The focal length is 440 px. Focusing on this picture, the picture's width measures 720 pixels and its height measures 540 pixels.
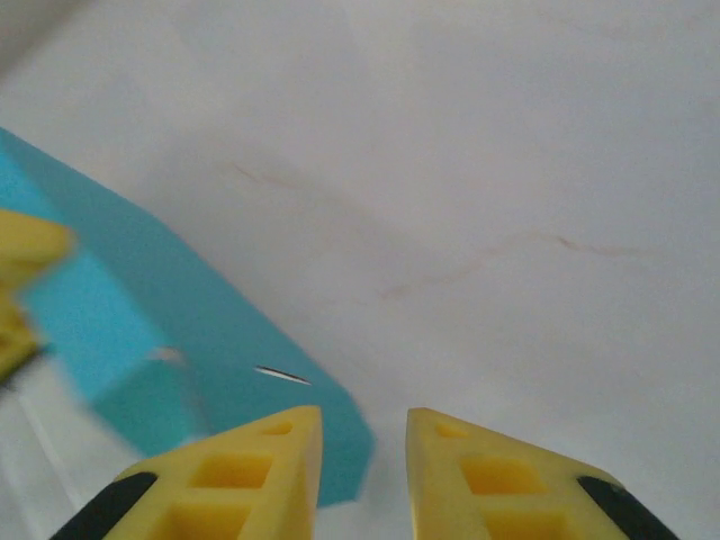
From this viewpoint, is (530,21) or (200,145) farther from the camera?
(200,145)

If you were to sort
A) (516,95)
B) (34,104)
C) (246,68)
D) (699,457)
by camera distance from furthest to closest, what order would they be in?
(34,104) > (246,68) > (516,95) > (699,457)

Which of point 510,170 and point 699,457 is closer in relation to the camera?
point 699,457

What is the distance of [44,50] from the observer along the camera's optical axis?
1.783 feet

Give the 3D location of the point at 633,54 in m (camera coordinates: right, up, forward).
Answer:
(0.183, 0.143, 0.290)

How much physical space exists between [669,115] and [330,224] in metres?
0.219

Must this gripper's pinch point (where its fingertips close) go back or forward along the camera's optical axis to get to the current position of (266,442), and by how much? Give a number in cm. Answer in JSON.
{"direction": "back", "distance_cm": 2.0}

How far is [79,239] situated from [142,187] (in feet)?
0.786

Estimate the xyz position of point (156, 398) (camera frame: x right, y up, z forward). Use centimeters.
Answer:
(-5.7, -3.7, 12.5)

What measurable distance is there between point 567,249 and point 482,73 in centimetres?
15.4

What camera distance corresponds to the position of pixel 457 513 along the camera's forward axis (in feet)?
0.184

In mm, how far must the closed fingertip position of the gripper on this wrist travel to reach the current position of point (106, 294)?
96

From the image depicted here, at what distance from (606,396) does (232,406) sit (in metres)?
0.174

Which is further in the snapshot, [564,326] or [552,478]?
[564,326]

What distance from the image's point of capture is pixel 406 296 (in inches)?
10.30

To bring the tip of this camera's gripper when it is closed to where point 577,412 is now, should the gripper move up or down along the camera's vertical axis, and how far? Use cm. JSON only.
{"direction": "down", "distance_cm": 3.5}

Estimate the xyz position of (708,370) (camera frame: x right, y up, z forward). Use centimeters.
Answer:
(16.2, -4.7, 20.3)

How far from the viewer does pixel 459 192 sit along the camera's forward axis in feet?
0.927

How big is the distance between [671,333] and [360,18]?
34.4cm

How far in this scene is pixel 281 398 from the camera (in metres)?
0.171

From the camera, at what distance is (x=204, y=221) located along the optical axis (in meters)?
0.335

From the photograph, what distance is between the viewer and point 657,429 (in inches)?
7.81

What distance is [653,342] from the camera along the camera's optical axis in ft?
0.702

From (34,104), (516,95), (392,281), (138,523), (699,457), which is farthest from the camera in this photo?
(34,104)

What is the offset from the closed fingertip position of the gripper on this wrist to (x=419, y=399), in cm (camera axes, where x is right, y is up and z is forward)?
(3.1, -3.5, 14.0)

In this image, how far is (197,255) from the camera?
0.316m

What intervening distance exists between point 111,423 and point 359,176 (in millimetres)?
229
